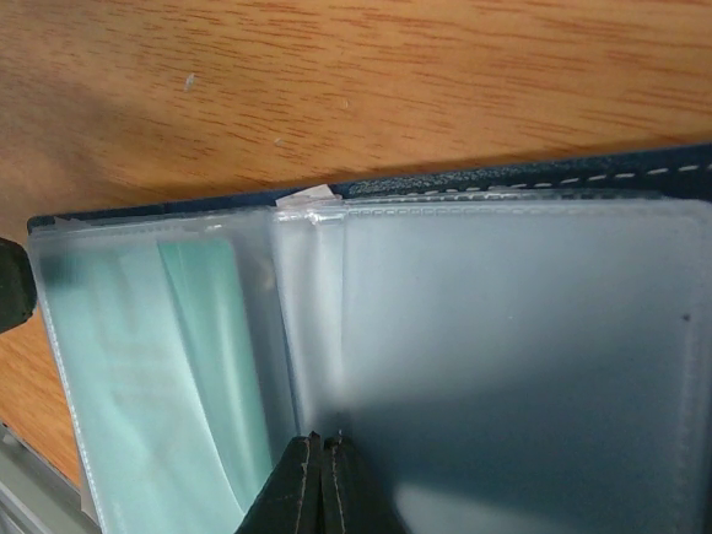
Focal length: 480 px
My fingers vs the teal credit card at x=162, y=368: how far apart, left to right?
The lateral shift required before the jaws line up with the teal credit card at x=162, y=368 is 0.033 m left.
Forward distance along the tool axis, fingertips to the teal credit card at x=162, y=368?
Along the tool axis, the teal credit card at x=162, y=368 sits beyond the tool tip by 0.012 m.
